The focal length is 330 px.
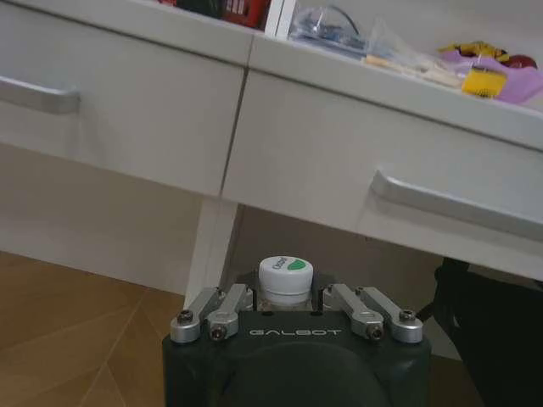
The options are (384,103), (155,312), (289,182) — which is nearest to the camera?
(384,103)

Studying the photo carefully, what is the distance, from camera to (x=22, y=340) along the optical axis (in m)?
0.733

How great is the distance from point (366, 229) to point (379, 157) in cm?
6.8

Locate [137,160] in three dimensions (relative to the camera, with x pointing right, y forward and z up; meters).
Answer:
(-0.117, 0.296, 0.041)

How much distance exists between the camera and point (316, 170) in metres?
0.294

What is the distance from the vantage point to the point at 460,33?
681 mm

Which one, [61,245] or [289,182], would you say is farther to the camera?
[61,245]

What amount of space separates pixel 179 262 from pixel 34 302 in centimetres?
36.1

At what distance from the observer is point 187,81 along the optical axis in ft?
0.897

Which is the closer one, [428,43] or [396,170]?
[396,170]

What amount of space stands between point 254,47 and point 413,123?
0.478 ft

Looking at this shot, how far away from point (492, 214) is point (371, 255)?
0.605m

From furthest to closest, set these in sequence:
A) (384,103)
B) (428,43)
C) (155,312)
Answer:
(155,312), (428,43), (384,103)

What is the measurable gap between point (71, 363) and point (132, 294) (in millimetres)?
230

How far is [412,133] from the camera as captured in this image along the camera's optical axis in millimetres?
282

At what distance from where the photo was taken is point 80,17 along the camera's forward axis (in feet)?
0.844

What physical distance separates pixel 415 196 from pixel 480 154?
0.071m

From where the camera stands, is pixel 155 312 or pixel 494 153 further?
pixel 155 312

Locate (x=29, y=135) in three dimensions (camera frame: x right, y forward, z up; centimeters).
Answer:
(-21.6, 29.7, 6.4)

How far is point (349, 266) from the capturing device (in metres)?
0.894

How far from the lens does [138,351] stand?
0.770 meters

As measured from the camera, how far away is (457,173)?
0.292 m

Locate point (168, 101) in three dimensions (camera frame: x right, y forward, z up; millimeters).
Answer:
(-84, 279, 89)
